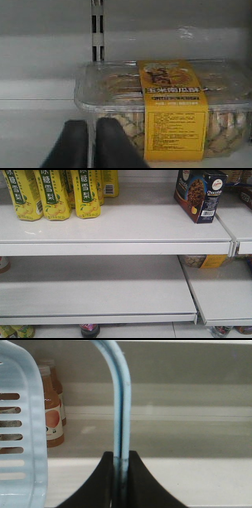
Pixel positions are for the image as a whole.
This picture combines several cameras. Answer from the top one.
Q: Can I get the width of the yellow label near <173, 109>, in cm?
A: 7.5 cm
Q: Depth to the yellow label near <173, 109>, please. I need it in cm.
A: 49.1 cm
